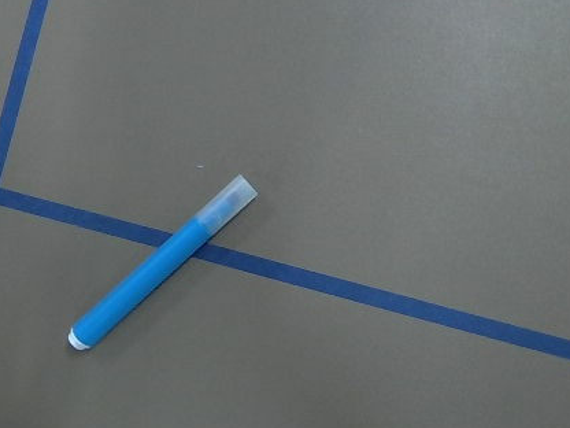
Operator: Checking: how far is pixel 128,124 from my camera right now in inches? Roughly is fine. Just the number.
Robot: 14
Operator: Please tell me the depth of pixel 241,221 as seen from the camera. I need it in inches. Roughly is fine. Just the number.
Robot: 14
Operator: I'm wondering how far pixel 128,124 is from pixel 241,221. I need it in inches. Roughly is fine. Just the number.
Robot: 3
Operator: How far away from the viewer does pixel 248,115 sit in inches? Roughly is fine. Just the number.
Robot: 14
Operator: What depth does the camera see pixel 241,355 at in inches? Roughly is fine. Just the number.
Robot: 14
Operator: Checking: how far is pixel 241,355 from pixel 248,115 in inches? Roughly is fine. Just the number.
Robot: 5
